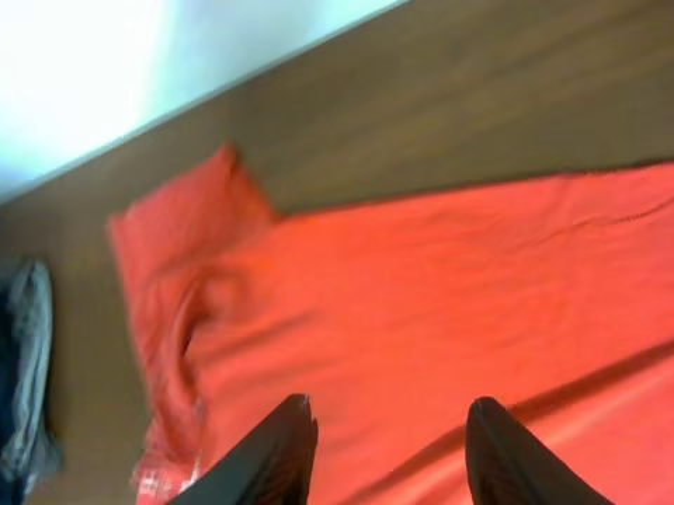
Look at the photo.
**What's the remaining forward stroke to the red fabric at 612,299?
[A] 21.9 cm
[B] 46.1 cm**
[A] 21.9 cm

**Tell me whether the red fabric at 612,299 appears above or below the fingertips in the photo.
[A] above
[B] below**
[A] above

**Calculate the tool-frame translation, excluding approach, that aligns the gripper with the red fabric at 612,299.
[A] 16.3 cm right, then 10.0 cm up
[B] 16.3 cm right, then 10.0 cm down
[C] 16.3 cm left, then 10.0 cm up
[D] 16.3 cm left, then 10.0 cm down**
[B] 16.3 cm right, then 10.0 cm down

